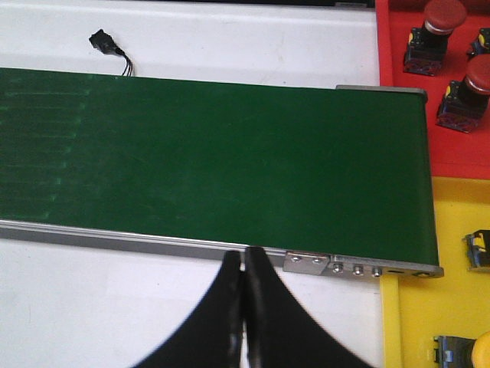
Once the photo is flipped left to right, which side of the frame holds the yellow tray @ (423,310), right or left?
left
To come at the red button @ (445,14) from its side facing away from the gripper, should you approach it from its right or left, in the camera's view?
right
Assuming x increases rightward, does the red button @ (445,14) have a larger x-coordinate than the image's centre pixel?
yes
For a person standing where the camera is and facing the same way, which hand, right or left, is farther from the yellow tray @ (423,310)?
left
